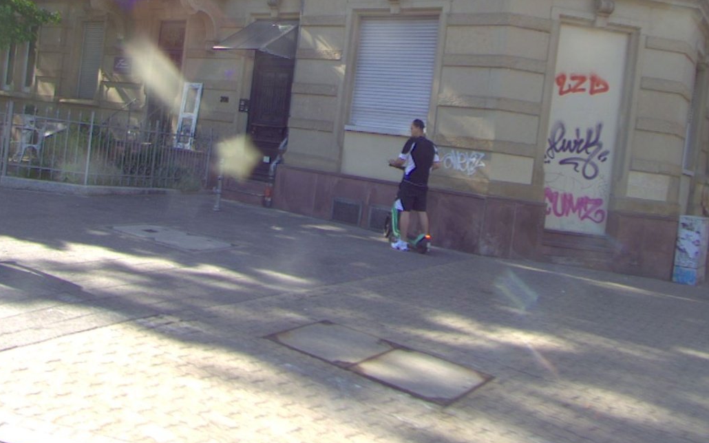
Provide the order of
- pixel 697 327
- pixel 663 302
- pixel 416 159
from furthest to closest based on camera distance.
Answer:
pixel 416 159, pixel 663 302, pixel 697 327

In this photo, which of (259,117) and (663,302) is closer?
(663,302)

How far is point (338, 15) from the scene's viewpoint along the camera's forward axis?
12.1 meters

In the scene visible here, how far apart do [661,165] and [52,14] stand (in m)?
14.7

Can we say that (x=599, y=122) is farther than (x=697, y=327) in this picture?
Yes

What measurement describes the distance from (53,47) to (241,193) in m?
7.88

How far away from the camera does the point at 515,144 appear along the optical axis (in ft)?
34.8

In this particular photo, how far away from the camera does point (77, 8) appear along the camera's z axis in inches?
656

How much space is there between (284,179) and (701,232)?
275 inches

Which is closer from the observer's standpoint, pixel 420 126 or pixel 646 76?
pixel 420 126

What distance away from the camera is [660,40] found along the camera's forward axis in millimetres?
10908

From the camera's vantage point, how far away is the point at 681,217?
11.2 m

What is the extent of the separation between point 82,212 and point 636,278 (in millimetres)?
8335

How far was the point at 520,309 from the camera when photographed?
720 cm

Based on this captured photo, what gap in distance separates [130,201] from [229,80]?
3.73 metres

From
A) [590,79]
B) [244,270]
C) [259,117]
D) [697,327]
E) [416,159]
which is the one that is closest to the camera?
[244,270]

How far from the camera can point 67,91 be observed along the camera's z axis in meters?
16.9

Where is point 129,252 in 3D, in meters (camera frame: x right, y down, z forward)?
(-2.47, 0.33, 7.33)

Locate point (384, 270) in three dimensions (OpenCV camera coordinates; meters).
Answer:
(0.34, 0.56, 8.24)

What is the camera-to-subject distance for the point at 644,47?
10.9m

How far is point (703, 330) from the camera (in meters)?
7.56

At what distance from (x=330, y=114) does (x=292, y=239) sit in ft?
11.1

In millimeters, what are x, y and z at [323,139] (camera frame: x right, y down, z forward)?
(-585, -1436, 12345)
